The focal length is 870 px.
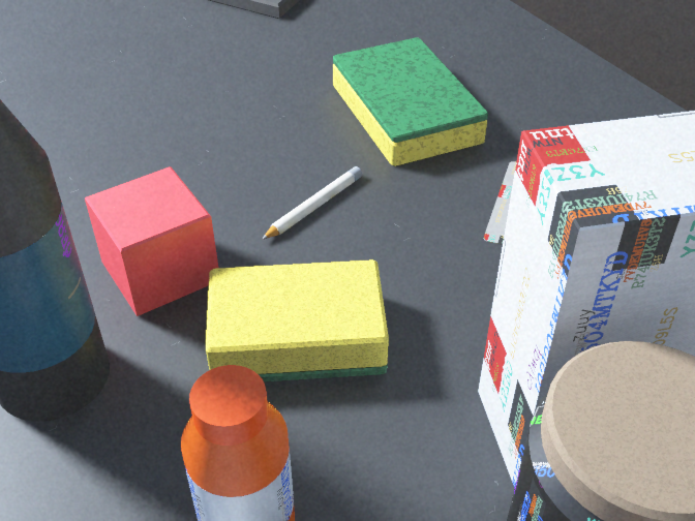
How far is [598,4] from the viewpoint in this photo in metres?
0.994

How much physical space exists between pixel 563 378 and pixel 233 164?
1.157 feet

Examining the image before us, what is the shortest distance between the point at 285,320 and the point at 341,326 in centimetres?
3.0

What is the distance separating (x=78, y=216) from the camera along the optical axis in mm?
567

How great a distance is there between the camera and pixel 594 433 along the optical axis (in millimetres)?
292

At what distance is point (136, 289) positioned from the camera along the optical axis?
48.9 centimetres

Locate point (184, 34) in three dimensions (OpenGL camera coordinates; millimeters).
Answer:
(-136, 189, -733)

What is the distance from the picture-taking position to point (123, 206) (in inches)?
19.37

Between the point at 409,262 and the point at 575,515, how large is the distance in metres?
0.263

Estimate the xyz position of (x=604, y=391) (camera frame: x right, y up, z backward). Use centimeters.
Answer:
(9.0, -4.6, -30.4)

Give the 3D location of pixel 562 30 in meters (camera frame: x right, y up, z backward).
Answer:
(0.262, 0.281, -1.061)

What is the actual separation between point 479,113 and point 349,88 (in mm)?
101

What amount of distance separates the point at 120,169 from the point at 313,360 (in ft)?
0.756

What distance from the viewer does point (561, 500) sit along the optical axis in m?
0.294

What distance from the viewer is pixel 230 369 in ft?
1.160

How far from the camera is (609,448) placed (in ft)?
0.943

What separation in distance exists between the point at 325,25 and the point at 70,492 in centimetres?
46.3

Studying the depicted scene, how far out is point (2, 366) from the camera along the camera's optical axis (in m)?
0.422
